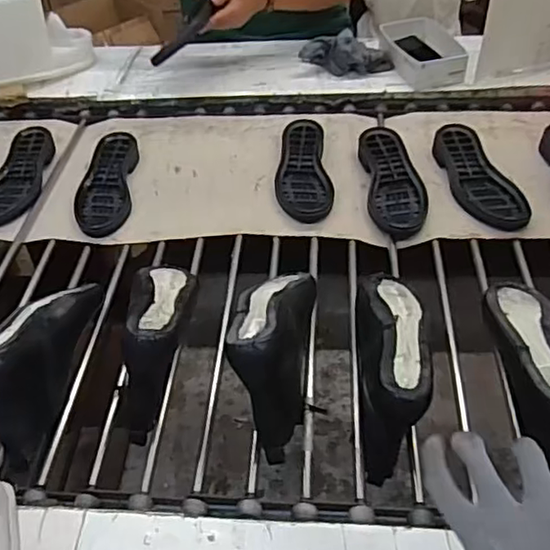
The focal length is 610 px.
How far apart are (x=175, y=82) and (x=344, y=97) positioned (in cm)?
34.7

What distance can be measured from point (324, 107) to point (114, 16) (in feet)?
5.85

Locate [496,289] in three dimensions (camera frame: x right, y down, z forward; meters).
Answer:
(0.278, 0.019, 0.780)

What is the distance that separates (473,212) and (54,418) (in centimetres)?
66.3

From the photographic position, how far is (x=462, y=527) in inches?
14.96

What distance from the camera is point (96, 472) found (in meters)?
0.64

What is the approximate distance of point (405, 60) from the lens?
119.3cm

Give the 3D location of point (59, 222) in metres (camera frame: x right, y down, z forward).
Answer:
(-0.342, -0.083, 0.945)

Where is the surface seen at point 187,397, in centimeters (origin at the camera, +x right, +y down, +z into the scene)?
(-13.2, 18.5, 90.5)

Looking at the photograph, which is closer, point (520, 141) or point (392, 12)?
point (520, 141)

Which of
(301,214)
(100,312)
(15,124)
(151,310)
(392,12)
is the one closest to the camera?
(151,310)

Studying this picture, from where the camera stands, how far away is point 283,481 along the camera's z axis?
79.7 centimetres

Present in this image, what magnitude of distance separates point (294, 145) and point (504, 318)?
0.49 metres

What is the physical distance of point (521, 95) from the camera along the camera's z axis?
118.5 centimetres

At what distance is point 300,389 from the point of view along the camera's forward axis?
0.70 meters

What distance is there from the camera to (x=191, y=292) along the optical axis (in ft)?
2.45

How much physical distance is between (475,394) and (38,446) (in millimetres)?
597

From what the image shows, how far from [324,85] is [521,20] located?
0.38 meters

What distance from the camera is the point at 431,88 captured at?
1.18m

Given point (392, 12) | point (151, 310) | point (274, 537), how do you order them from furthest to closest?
point (392, 12) > point (151, 310) > point (274, 537)

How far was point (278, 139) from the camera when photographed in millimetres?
1090

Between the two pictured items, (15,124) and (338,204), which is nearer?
(338,204)

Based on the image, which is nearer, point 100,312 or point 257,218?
point 100,312
